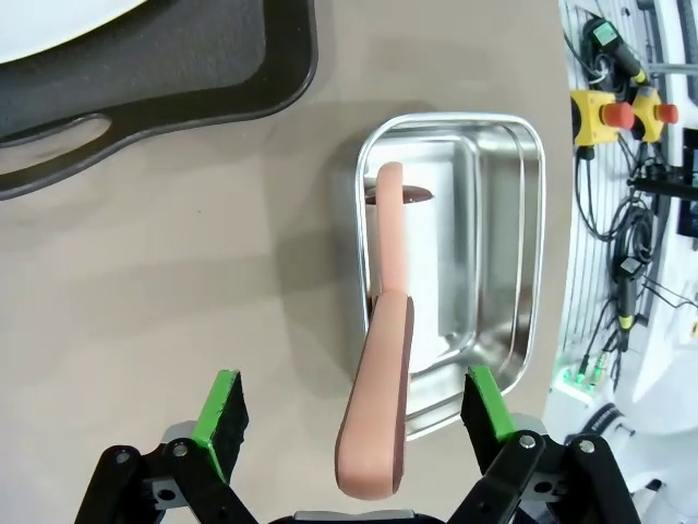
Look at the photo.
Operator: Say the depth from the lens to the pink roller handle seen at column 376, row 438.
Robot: Roughly 10.4 centimeters.
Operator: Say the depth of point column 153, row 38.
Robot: Roughly 15.8 centimeters.
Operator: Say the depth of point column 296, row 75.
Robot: Roughly 17.4 centimeters.
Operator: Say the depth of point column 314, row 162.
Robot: Roughly 21.5 centimeters.
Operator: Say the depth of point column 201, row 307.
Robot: Roughly 21.0 centimeters.
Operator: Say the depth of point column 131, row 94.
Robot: Roughly 16.2 centimeters.
